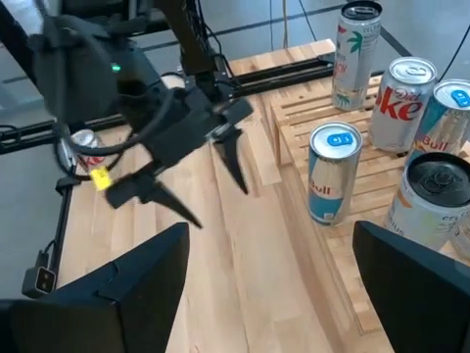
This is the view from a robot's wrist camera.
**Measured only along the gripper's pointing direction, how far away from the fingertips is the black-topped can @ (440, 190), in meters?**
0.131 meters.

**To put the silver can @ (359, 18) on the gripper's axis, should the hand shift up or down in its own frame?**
Up.

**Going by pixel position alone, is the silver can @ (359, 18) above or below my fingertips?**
Above.

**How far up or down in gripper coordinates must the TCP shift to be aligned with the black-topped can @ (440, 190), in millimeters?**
Down 39 millimeters.

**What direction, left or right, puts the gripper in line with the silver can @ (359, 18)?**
Right.

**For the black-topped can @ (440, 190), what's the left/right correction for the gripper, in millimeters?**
Right 141 millimeters.

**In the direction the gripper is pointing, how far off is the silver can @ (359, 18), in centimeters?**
37.4 centimeters.

